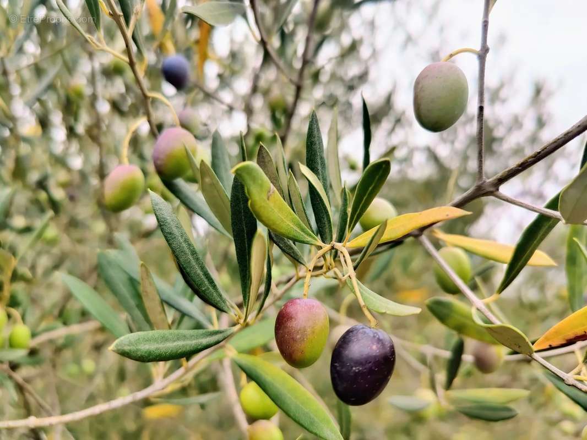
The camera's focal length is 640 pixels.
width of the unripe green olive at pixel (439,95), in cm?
1.8 centimetres
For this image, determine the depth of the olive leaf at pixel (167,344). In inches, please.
6.9 inches
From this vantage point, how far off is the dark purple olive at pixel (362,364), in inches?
7.0 inches
